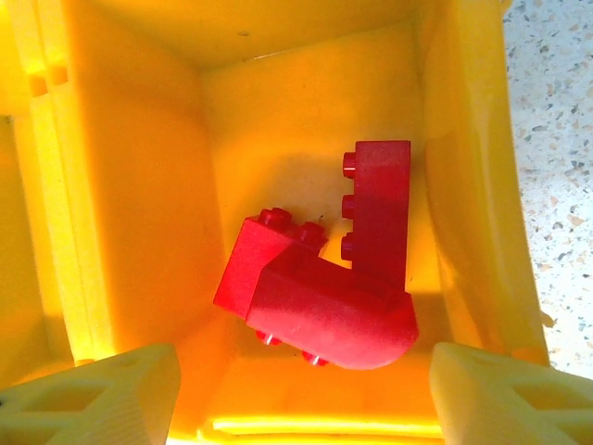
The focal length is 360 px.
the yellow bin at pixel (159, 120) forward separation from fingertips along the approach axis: 7.3 cm
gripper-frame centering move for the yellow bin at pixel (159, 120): 5.4 cm left, then 4.7 cm up
